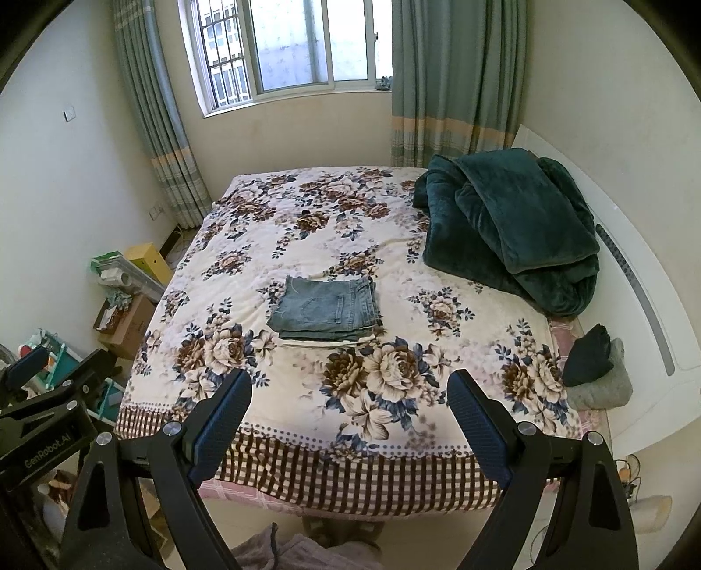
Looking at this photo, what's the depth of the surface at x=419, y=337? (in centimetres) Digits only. 85.2
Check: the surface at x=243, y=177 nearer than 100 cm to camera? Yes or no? No.
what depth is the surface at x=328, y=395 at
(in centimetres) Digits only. 74.3
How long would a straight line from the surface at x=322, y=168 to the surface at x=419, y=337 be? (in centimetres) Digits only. 126.7
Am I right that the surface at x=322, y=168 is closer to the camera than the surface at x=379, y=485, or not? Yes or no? No.
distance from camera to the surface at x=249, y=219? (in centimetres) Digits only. 129.8
